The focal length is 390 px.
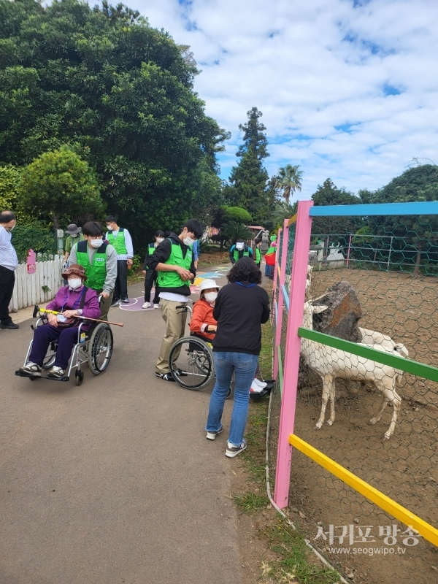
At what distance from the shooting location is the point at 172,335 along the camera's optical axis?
4.34 meters

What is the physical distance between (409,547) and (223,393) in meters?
1.55

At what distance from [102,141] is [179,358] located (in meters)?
10.4

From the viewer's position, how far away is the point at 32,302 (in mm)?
7574

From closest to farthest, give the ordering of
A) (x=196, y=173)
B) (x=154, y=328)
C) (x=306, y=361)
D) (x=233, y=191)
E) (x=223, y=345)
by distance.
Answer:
(x=223, y=345) < (x=306, y=361) < (x=154, y=328) < (x=196, y=173) < (x=233, y=191)

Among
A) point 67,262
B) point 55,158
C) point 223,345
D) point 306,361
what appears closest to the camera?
point 223,345

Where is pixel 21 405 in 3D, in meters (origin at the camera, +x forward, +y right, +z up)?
(3.66, -1.87, -1.08)

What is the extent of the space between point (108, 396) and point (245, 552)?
2.30 metres

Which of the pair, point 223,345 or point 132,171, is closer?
point 223,345

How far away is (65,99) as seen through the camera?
1259cm

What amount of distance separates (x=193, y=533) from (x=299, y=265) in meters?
1.70

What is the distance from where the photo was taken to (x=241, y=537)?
2240 millimetres

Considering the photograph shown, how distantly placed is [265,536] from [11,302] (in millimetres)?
6232

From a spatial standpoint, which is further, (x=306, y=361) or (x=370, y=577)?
(x=306, y=361)

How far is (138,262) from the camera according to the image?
14.3 meters

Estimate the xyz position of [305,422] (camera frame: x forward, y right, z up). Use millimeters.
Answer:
(3736, 839, -1264)

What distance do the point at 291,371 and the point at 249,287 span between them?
0.84 m

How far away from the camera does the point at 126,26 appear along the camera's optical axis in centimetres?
1338

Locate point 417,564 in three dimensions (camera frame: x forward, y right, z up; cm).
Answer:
(216, 111, -153)

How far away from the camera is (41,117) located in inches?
485

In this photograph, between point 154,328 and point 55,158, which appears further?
point 55,158

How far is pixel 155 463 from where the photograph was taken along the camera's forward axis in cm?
290

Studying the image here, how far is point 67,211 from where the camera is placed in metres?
9.95
